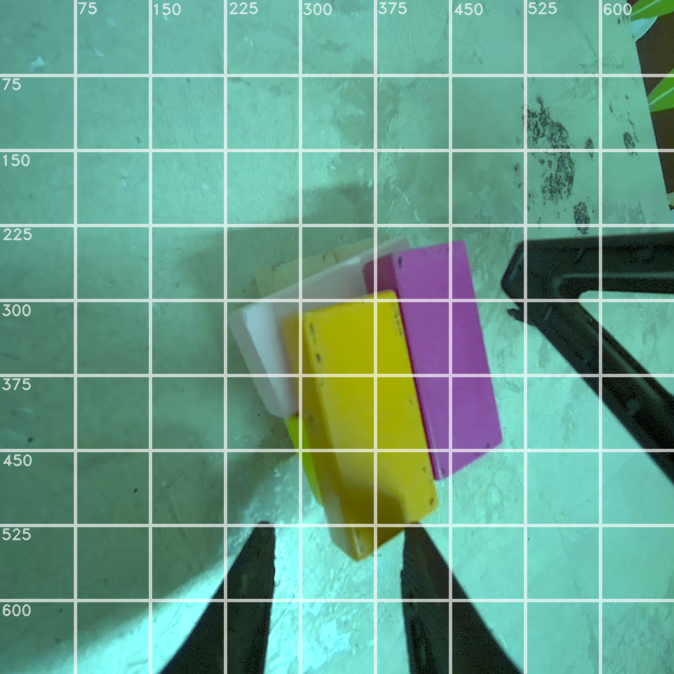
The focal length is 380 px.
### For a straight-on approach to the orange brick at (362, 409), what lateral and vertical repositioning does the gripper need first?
Right by 7 mm and up by 30 mm

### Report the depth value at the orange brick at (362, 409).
94 mm

